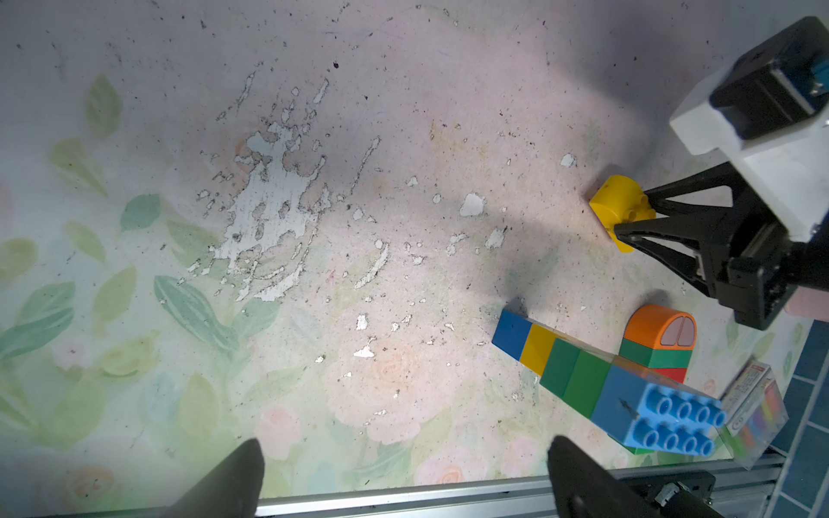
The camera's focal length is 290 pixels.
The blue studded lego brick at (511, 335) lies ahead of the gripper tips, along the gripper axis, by 13.8 cm.
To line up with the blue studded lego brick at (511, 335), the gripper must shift right.
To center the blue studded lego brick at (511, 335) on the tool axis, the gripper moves 9.0 cm to the right and 6.6 cm down.
